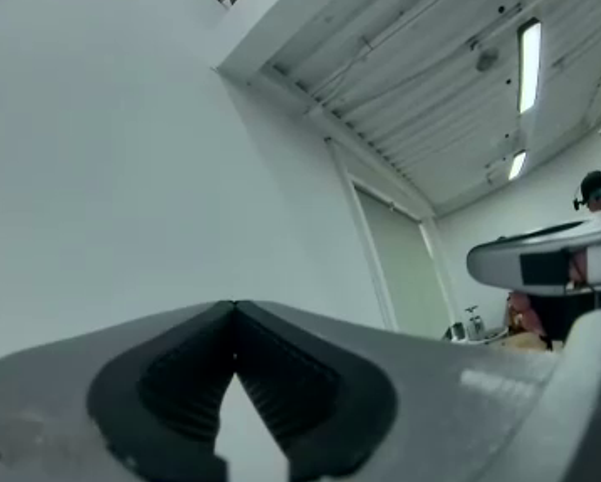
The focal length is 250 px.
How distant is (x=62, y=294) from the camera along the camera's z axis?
1.281ft

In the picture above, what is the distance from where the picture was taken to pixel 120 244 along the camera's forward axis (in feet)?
1.700

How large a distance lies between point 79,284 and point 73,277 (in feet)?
0.069

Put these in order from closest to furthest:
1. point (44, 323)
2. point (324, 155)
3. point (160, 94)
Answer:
1. point (44, 323)
2. point (160, 94)
3. point (324, 155)

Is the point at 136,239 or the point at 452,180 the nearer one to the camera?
the point at 136,239

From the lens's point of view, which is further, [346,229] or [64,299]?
[346,229]

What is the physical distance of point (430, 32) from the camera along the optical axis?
137.3cm

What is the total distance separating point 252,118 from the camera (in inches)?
46.58

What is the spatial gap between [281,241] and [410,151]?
249.4 centimetres

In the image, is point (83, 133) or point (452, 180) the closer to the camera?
point (83, 133)

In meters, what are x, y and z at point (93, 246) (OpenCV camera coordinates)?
(-0.463, 0.038, 0.463)

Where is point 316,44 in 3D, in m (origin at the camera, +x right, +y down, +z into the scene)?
(0.170, -1.207, 1.313)

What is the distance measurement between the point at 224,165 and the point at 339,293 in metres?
0.811

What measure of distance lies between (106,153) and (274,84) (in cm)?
114.0

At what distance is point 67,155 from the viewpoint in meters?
0.432

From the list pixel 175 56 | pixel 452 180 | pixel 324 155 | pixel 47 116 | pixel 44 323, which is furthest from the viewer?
pixel 452 180

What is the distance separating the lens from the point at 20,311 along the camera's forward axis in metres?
0.314

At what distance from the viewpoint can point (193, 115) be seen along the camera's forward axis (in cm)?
84.2

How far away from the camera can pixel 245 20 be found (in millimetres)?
926

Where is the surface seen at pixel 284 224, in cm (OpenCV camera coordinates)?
(-6.6, -7.0, 109.3)

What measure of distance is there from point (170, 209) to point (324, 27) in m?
1.423

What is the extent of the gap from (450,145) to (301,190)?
2.584 m

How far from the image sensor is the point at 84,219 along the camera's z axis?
1.492 ft
